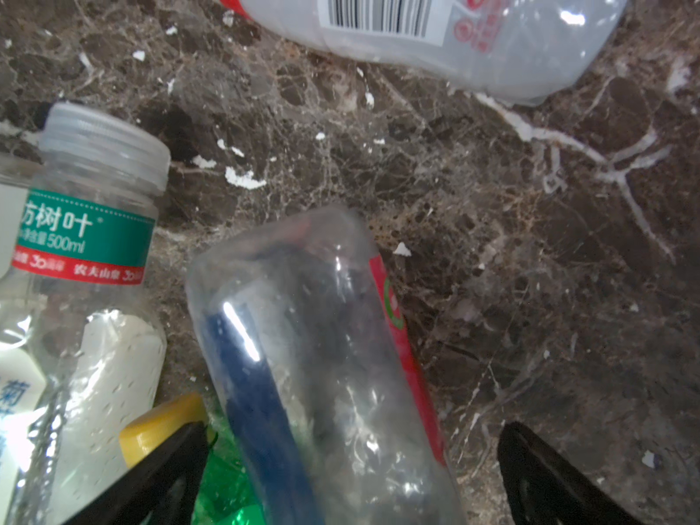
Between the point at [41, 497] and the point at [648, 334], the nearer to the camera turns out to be the point at [41, 497].
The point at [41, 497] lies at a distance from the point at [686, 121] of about thirty centimetres.
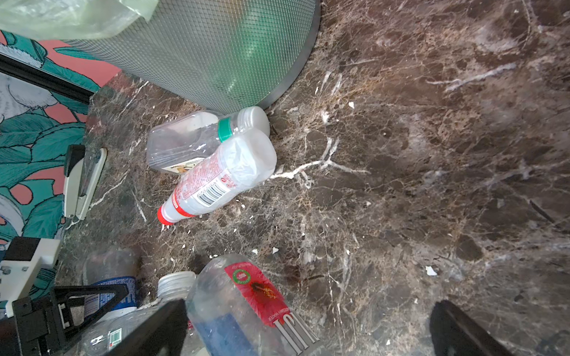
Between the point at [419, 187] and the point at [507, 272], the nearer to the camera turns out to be the point at [507, 272].
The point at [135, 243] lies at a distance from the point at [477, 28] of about fifty-three centimetres.
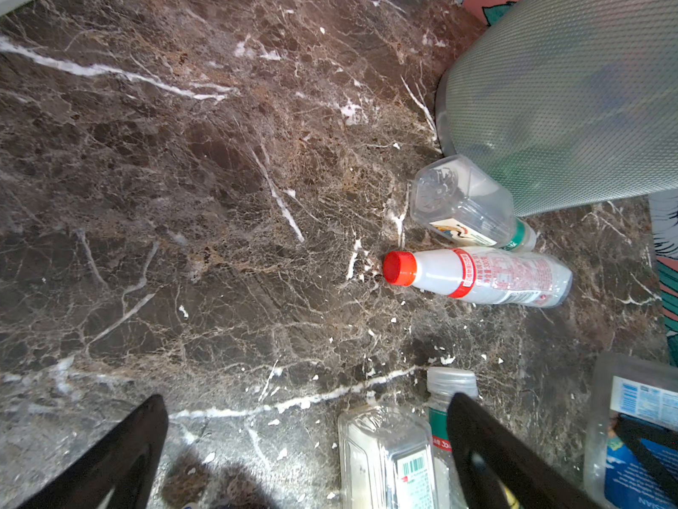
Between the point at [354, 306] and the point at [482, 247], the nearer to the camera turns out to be the point at [354, 306].
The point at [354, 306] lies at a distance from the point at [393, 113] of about twenty-one centimetres.
